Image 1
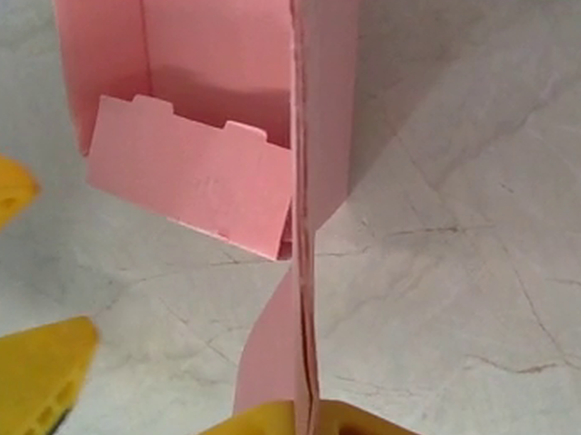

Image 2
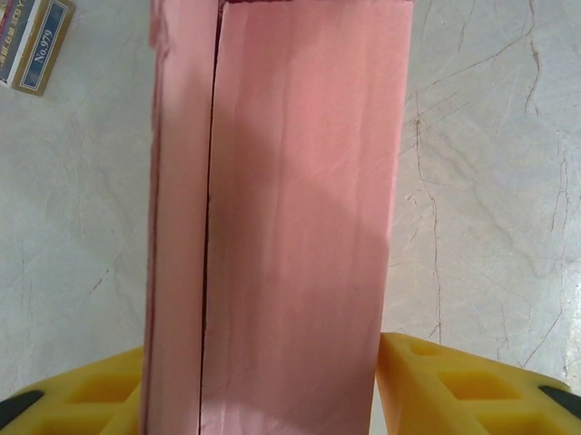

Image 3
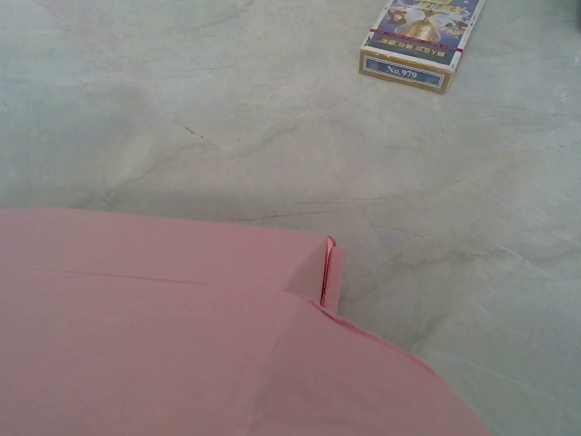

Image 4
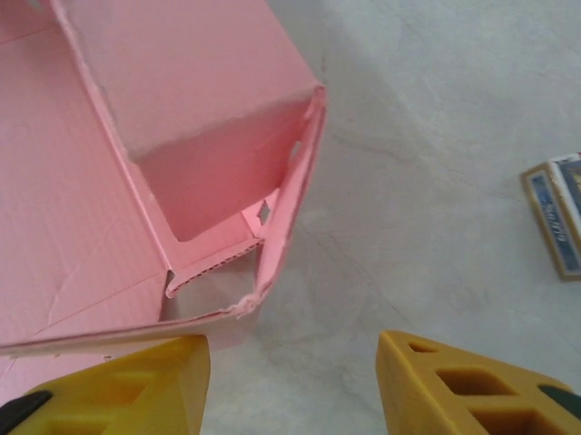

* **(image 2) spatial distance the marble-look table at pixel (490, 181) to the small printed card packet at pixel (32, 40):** 24.8 cm.
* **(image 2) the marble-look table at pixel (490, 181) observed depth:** 15.9 cm.
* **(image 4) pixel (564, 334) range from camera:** 16.8 cm.
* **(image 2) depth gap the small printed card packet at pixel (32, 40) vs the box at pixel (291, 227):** 12.1 cm.
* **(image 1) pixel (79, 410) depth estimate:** 33.5 cm.
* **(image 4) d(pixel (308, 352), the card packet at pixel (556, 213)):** 13.6 cm.
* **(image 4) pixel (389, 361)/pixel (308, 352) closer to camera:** Pixel (389, 361).
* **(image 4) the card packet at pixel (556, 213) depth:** 17.0 cm.
